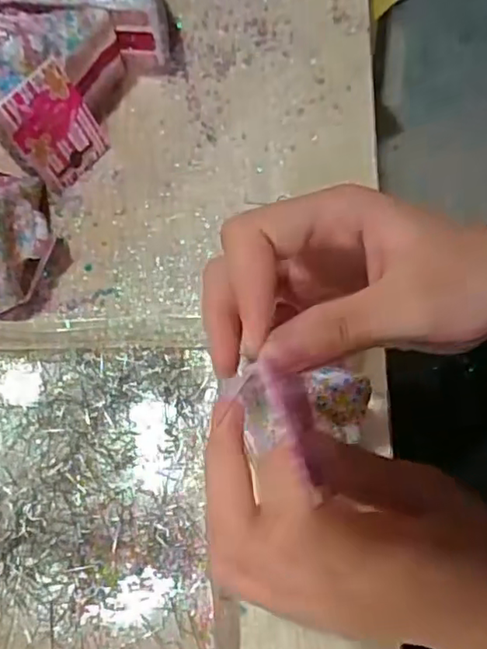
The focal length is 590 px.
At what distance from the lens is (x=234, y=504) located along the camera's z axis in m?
0.182

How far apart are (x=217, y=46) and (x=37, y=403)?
0.248 meters

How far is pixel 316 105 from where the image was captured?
38.4cm

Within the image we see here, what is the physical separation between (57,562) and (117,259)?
17.2cm

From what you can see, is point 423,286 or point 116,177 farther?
point 116,177

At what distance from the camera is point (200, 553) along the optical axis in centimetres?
28.8

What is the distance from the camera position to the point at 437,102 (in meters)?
1.209

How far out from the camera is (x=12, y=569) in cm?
28.7

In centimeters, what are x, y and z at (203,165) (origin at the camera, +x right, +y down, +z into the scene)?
(-2.4, -9.1, 37.3)

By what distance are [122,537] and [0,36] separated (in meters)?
0.264

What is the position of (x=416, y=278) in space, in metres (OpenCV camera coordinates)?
(0.061, -0.014, 0.213)

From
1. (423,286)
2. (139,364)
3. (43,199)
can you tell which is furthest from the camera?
(43,199)

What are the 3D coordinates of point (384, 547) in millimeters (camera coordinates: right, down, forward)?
(41, 66, 163)

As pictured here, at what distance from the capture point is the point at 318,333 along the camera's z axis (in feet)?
0.662

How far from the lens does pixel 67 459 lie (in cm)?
31.0

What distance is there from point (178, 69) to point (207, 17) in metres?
0.040

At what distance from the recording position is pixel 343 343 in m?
0.203

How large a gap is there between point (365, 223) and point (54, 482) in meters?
0.206

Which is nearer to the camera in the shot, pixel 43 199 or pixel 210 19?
pixel 43 199

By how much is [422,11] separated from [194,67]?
99.0 cm

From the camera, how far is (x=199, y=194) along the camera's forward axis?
0.367 meters

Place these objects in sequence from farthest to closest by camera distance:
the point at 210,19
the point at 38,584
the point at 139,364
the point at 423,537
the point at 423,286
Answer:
the point at 210,19 > the point at 139,364 > the point at 38,584 > the point at 423,286 > the point at 423,537
